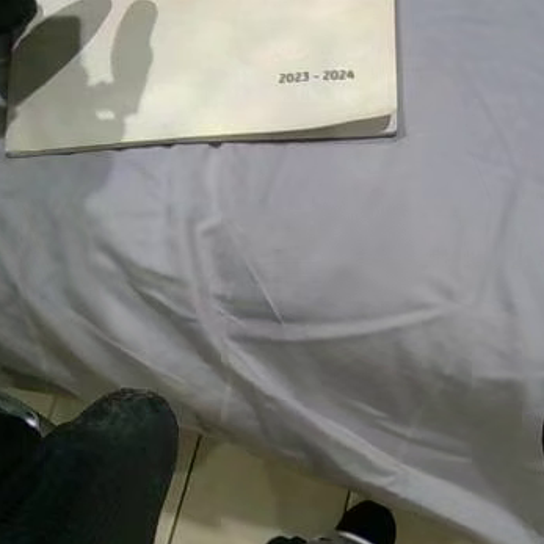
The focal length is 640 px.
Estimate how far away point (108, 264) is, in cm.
30.6
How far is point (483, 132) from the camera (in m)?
0.28
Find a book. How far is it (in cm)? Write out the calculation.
Position in the image: (110, 72)
Edge pixels: (10, 76), (395, 76)
Size in the image = 395 − 10 = 385 px
Physical size ≈ 18.4 cm
Distance from the camera = focal length × physical size ÷ size in the image = 640 × 18.4 ÷ 385 = 30.6 cm
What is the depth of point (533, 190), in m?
0.28
